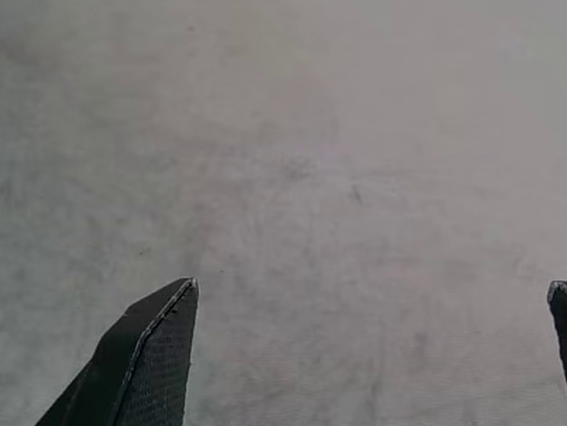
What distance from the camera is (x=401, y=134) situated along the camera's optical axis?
20.4 centimetres

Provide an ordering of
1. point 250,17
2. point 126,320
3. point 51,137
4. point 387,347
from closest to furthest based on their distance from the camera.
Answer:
1. point 126,320
2. point 387,347
3. point 51,137
4. point 250,17

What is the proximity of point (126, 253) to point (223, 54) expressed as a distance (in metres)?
0.10

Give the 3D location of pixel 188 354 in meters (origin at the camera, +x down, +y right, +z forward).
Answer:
(0.026, -0.017, 0.103)

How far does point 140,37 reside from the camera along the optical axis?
23.0 centimetres

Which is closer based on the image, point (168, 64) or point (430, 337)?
point (430, 337)

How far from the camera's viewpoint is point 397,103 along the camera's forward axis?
8.45 inches

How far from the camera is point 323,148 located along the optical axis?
197mm

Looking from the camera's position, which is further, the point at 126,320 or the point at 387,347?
the point at 387,347

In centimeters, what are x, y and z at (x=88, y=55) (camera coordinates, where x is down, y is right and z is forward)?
(-6.1, -7.5, 22.1)

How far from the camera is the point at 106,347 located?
0.08 metres

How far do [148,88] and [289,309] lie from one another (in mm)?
104

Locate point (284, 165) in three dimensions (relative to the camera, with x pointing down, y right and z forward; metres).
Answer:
(-0.016, 0.001, 0.191)

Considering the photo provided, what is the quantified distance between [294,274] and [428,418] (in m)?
0.05

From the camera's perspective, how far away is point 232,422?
138 mm

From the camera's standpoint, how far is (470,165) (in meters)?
0.20

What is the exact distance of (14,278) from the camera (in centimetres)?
16.1

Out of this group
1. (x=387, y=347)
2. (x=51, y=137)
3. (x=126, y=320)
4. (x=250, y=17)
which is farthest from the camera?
(x=250, y=17)

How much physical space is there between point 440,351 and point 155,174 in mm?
104

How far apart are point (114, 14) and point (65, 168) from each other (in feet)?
0.28

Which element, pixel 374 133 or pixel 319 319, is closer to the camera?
pixel 319 319

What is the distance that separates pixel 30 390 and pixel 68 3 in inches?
6.56

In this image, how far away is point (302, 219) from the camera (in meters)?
0.18
